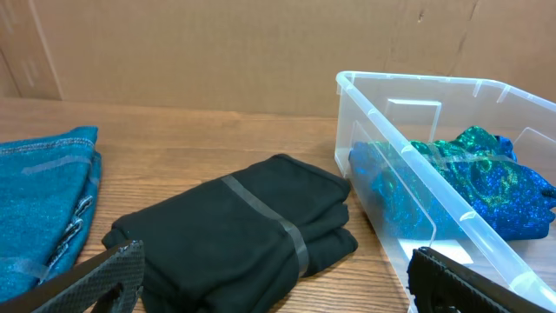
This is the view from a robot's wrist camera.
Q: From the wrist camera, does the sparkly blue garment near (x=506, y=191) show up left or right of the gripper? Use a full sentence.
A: The lateral correction needed for the sparkly blue garment near (x=506, y=191) is to the right.
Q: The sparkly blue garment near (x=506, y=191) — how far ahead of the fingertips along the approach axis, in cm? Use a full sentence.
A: The axial distance from the jaws to the sparkly blue garment near (x=506, y=191) is 19.6 cm.
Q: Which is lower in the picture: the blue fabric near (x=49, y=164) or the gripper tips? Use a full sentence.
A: In the picture, the gripper tips appear lower than the blue fabric near (x=49, y=164).
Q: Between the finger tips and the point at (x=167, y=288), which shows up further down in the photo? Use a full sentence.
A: The point at (x=167, y=288) is further down in the photo.
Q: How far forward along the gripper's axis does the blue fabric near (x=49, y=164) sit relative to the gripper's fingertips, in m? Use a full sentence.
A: Along where the gripper points, the separation between its tips and the blue fabric near (x=49, y=164) is 0.217 m.
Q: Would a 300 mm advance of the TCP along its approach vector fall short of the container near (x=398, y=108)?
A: yes
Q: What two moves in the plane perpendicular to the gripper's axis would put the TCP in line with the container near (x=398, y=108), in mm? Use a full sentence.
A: The in-plane displacement from the gripper axis to the container near (x=398, y=108) amounts to 192 mm right and 56 mm down.
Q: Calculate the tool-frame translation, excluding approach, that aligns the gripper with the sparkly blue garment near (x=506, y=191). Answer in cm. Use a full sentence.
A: Aligning the claw with the sparkly blue garment near (x=506, y=191) in the end effector's frame takes 25.8 cm right and 10.1 cm down.
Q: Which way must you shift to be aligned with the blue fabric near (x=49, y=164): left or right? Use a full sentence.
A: Aligning the TCP with the blue fabric near (x=49, y=164) requires a shift to the left.
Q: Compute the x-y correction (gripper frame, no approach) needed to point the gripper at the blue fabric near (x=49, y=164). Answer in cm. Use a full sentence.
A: To center the blue fabric near (x=49, y=164) on the tool axis, the gripper moves 26.8 cm left and 7.9 cm down.
